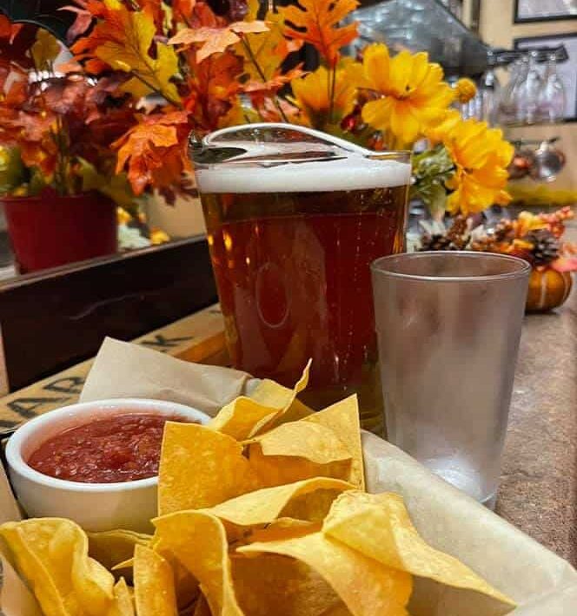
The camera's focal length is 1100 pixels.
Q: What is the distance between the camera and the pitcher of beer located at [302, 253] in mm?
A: approx. 628 millimetres
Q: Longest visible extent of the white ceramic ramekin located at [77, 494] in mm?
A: approx. 99 millimetres
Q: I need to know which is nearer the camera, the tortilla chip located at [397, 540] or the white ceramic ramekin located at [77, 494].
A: the tortilla chip
